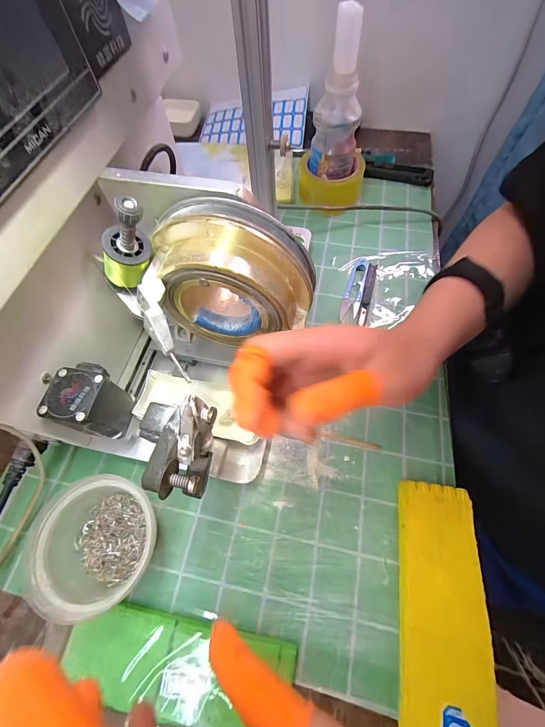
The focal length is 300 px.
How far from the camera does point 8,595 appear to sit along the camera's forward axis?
274 mm

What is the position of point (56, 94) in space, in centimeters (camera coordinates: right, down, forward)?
(-12.2, -15.2, 17.0)

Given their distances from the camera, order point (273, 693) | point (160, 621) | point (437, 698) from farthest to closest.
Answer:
point (160, 621)
point (437, 698)
point (273, 693)

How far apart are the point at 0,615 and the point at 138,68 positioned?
47.9 cm

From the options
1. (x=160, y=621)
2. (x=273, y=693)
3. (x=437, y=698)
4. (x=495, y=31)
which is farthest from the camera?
(x=495, y=31)

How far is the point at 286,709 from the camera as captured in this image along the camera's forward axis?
123 millimetres

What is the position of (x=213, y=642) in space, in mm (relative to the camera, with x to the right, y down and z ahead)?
(-28, 134, 145)

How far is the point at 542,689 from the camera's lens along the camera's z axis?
0.839 ft

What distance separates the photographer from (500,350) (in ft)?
0.876

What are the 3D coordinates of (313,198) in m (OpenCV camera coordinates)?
(0.063, -0.252, 0.452)

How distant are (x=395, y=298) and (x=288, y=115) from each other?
398mm

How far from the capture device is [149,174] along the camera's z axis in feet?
0.613

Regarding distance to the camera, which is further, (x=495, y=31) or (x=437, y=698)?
(x=495, y=31)

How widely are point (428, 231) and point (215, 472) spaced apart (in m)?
0.442

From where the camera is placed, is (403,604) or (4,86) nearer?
(4,86)

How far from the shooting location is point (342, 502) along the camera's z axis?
11.38 inches

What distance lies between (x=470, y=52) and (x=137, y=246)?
1.984ft

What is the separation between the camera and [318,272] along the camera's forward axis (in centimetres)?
41.7

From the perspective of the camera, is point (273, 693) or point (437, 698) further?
point (437, 698)

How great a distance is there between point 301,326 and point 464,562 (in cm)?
23.7

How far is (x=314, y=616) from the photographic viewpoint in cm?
25.2

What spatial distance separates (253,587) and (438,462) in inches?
8.39

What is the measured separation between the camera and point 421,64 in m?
0.427
